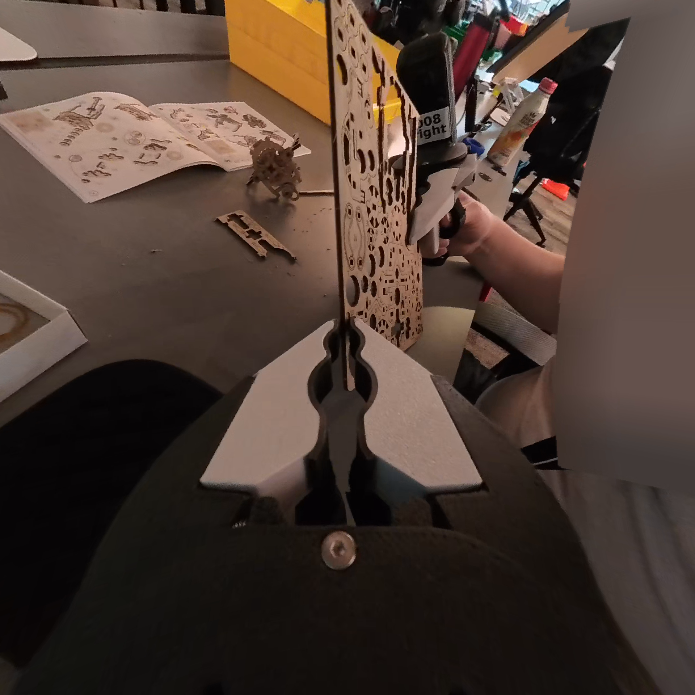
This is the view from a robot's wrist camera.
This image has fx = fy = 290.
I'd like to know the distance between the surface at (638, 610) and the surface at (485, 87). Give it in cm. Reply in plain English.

Straight-line distance, the surface at (638, 610) to the surface at (485, 87): 179.9 cm.

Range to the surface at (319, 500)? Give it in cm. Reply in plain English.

Relative to the camera, the surface at (319, 500) sits at a depth of 17.3 cm.

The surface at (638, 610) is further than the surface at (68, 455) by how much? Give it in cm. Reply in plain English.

Relative to the camera, the surface at (638, 610) is deeper than the surface at (68, 455) by 3.4 cm.

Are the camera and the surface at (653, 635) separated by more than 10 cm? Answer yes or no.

Yes.

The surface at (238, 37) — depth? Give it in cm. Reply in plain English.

Looking through the camera, the surface at (238, 37) is about 49.0 cm away.

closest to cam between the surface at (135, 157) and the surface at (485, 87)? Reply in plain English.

Between the surface at (485, 87) and the surface at (135, 157), the nearer to the camera turns out to be the surface at (135, 157).

